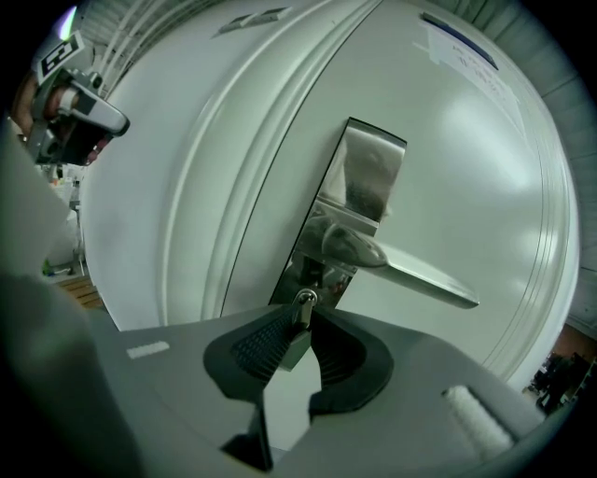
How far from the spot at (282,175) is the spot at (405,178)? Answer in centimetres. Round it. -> 12 centimetres
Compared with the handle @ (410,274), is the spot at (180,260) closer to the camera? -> nope
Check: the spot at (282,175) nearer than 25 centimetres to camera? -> yep
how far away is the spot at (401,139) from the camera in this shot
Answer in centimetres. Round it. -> 11 centimetres
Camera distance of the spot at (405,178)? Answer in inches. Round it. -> 5 inches
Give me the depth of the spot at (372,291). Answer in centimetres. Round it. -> 13 centimetres
